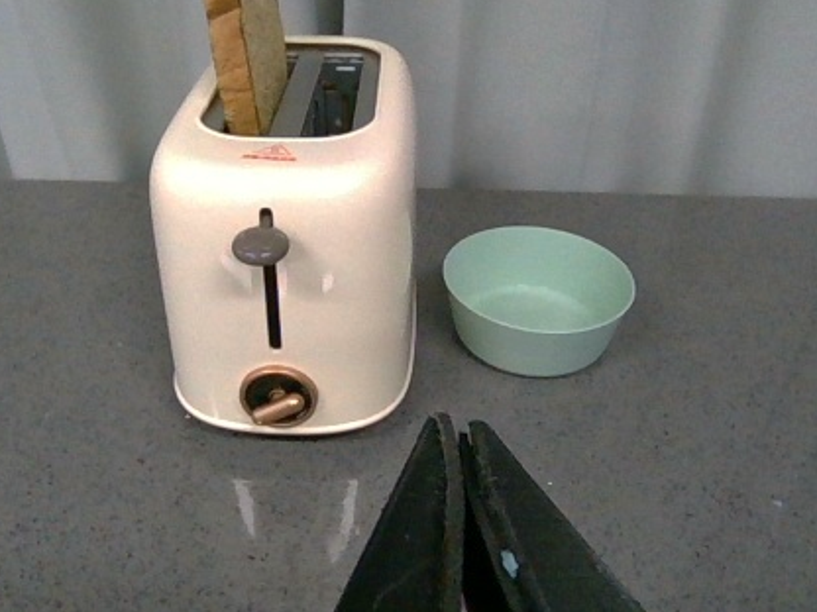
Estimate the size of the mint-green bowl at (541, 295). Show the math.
Real size ~ 11.3 cm
Edge pixels: (450, 301), (633, 301)
Apparent size = 633 - 450 = 183 px
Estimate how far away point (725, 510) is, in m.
0.394
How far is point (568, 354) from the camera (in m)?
0.455
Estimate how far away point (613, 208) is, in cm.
68.2
